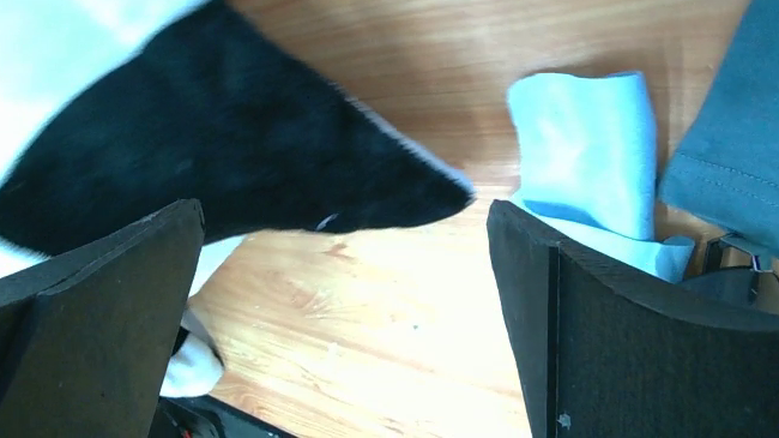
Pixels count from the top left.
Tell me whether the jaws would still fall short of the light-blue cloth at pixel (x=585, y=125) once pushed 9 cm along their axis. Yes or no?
No
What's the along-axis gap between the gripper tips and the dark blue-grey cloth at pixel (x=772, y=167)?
2.3 cm
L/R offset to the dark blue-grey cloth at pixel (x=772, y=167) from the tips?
Right by 14.1 cm
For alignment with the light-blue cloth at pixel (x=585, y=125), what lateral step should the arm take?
Right by 9.0 cm
